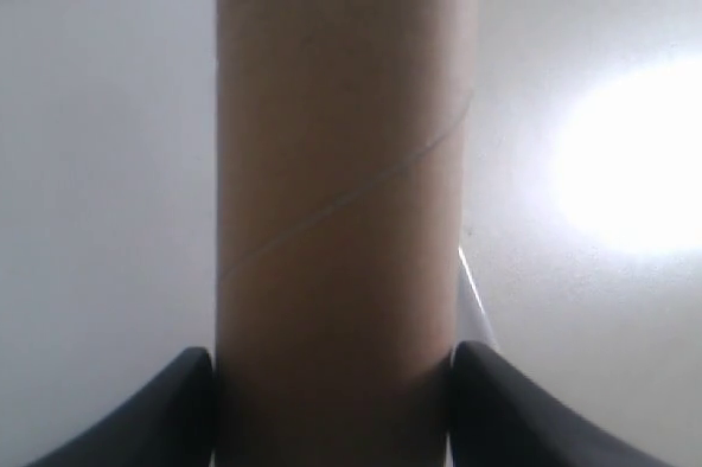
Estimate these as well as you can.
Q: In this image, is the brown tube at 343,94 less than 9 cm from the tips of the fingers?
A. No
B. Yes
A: B
